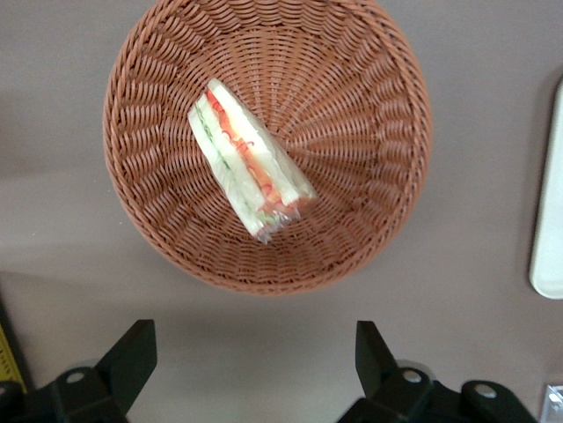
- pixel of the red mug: Not in the image
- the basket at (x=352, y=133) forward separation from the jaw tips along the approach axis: 0.197 m
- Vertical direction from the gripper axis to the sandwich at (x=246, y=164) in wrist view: Up
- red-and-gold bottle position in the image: Red-and-gold bottle not found
